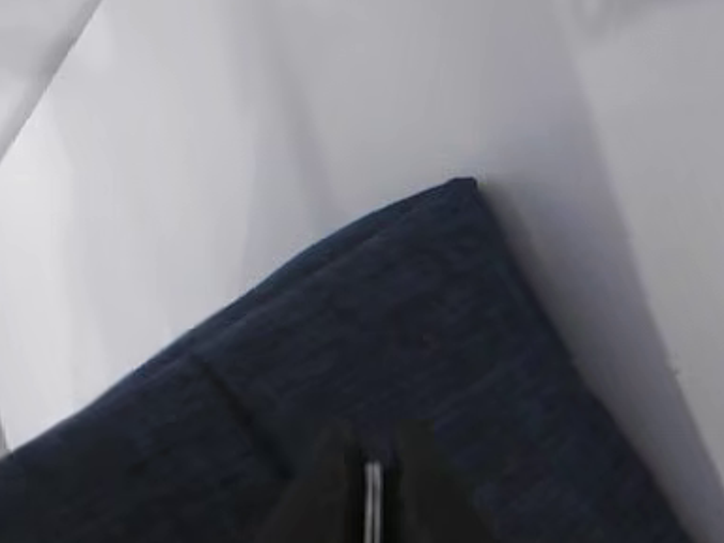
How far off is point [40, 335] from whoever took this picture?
about 622 mm
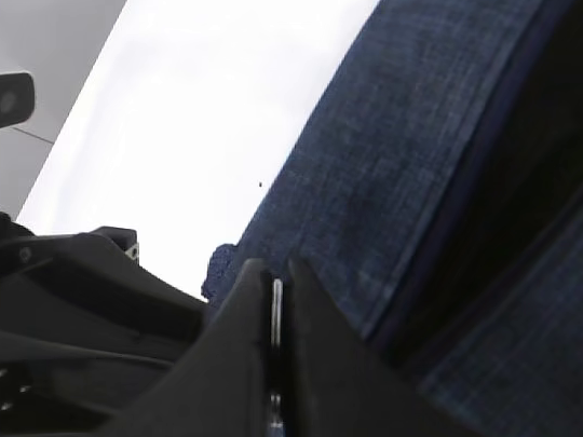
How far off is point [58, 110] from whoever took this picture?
about 949 mm
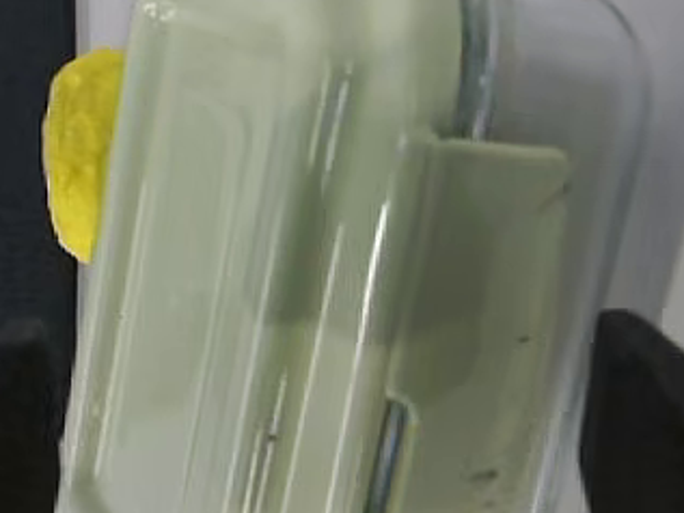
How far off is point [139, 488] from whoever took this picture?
about 181 mm
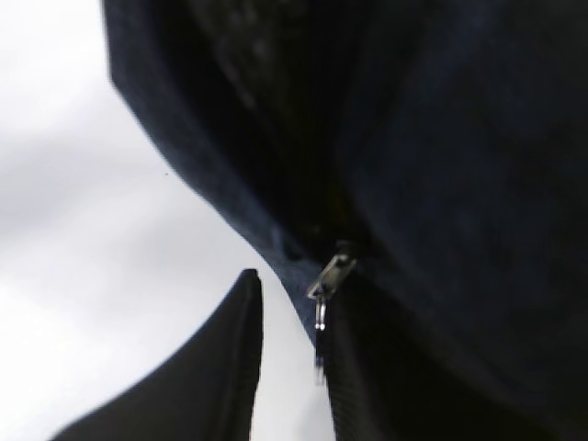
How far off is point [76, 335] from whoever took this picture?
about 194 mm
